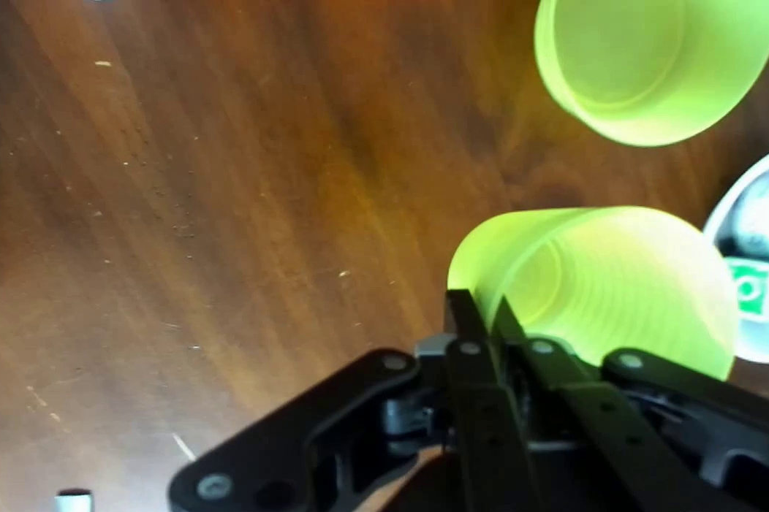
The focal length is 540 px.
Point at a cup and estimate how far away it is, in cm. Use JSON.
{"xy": [653, 63], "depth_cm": 31.4}
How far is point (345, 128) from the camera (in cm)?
30.2
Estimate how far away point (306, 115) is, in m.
0.297
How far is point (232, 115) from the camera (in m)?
0.292
